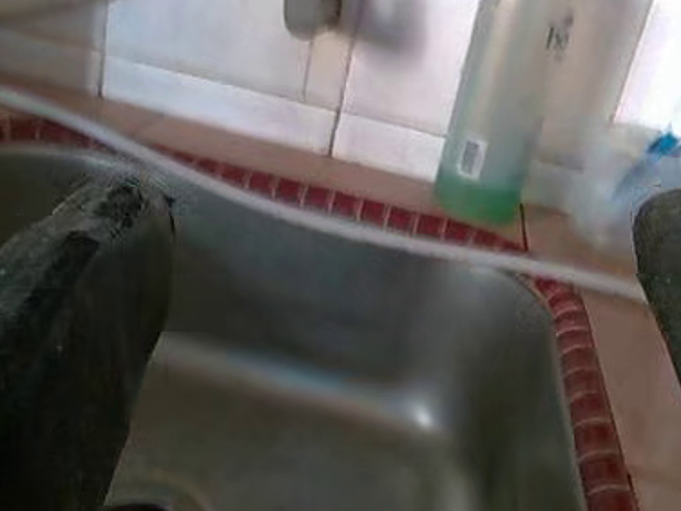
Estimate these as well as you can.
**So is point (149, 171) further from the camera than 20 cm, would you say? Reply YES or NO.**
YES

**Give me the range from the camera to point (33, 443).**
6.2 cm from the camera.

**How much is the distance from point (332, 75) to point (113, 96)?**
About 17.6 cm.

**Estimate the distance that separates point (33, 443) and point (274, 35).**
Approximately 49.0 cm.

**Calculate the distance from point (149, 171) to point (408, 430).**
About 24.4 cm, straight-line.

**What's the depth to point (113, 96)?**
The depth is 55.8 cm.

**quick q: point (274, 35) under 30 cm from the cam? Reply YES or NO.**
NO

